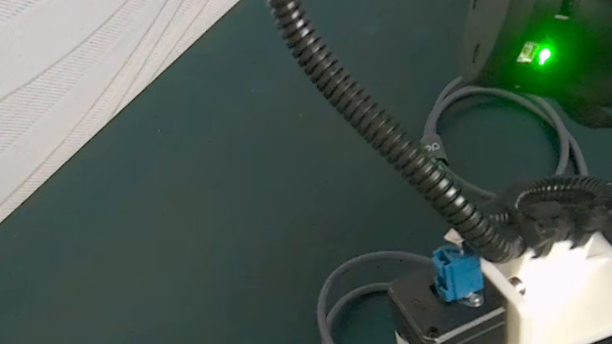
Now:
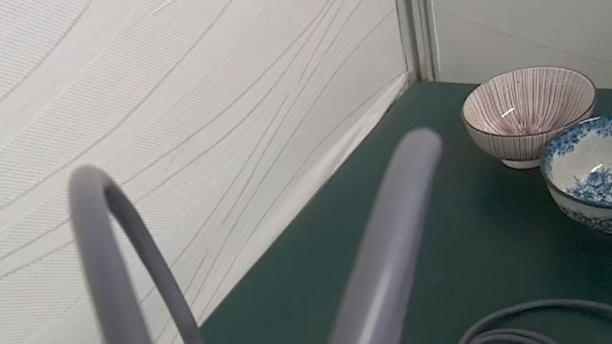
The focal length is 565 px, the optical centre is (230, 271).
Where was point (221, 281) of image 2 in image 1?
[190, 23]
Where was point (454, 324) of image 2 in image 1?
[438, 78]
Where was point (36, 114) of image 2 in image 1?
out of view
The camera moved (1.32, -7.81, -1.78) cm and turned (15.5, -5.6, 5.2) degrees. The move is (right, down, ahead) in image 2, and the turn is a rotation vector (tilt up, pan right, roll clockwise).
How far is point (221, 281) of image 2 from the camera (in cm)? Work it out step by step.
Same point in image 1: (190, 23)
Lens distortion: small, but non-square pixels can throw off triangulation
Estimated depth ≈ 60.0 cm
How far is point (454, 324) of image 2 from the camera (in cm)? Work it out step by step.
Same point in image 1: (438, 78)
Lens distortion: small, but non-square pixels can throw off triangulation
Estimated depth ≈ 46.6 cm
